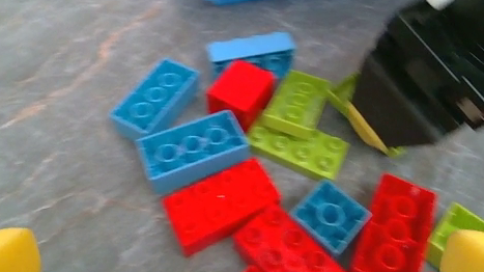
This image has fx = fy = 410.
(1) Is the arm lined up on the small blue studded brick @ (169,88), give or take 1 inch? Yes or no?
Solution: no
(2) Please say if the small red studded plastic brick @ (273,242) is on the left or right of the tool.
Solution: right
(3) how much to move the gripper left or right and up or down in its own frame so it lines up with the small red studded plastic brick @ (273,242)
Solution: right 0.7 inches; down 3.7 inches
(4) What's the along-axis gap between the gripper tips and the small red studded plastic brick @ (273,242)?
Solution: 3.8 inches
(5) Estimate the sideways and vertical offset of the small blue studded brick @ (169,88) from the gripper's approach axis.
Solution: left 2.0 inches; down 1.9 inches
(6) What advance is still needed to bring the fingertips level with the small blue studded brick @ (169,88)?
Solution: 7.6 inches
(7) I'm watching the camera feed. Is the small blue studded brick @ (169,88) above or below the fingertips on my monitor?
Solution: above
